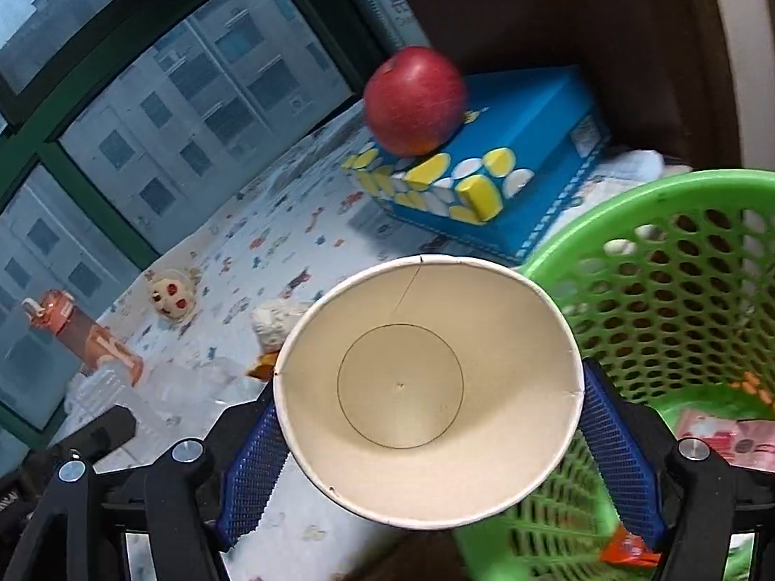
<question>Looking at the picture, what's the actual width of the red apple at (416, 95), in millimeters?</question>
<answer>85 millimeters.</answer>
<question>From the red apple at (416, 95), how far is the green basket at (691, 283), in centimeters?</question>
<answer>24.6 centimeters.</answer>
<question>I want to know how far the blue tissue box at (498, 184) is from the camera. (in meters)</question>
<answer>0.294 meters.</answer>
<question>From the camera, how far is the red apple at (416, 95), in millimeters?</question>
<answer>313 millimeters.</answer>
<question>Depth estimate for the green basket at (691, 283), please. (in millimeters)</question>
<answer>275 millimeters.</answer>
